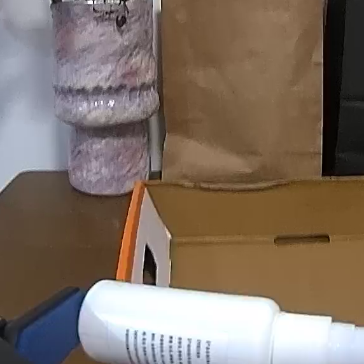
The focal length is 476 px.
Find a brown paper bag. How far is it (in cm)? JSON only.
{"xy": [241, 81], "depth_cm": 58.7}
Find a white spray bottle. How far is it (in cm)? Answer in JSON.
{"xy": [188, 336], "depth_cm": 12.8}
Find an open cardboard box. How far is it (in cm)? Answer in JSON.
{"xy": [301, 265], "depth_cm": 44.8}
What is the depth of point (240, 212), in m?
0.475
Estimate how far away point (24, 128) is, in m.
0.672
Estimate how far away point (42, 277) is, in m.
0.413
